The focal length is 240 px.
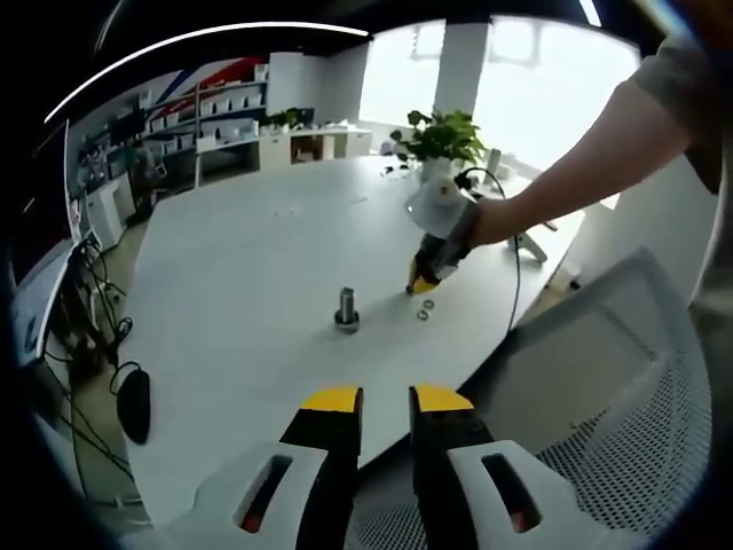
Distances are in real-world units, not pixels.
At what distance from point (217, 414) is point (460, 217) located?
39.4cm

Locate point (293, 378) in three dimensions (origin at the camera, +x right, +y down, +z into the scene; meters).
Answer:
(-0.113, 0.126, 0.277)

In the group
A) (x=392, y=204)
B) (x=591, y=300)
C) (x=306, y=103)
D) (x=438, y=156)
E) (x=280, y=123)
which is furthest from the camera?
(x=306, y=103)

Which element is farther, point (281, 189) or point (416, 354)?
point (281, 189)

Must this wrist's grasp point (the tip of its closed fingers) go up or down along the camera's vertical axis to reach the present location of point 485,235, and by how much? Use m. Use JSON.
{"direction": "up", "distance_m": 0.109}

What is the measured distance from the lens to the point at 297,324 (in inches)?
13.59

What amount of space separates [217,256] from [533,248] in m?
0.798

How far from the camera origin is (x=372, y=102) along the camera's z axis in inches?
148.10

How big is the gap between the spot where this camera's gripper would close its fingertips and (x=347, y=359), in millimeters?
201

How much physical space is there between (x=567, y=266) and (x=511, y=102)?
2.000 metres

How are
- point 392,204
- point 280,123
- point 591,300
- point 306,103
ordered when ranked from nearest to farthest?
point 591,300 → point 392,204 → point 280,123 → point 306,103

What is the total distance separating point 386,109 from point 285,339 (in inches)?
181.39

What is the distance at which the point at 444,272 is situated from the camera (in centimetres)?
34.7

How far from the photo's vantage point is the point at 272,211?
0.640m

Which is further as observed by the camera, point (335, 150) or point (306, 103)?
point (306, 103)

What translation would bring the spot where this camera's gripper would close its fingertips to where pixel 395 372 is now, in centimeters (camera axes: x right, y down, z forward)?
(2.0, 7.2, 17.9)

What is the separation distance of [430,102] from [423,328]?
12.988ft

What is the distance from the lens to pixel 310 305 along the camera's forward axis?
38.0 centimetres

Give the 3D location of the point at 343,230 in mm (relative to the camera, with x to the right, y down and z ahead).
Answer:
(-97, -119, 580)

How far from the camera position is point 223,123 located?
3.667 meters

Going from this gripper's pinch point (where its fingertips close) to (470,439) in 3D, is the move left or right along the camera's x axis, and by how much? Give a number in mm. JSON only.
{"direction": "right", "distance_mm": 33}

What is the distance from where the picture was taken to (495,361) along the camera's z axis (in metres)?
0.342

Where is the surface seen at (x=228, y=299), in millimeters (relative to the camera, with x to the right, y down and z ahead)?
(-270, 35, 362)

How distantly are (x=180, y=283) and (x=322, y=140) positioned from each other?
3.634m

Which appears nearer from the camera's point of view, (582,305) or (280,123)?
(582,305)

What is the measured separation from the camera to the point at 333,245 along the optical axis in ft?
1.716

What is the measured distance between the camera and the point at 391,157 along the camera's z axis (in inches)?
55.39
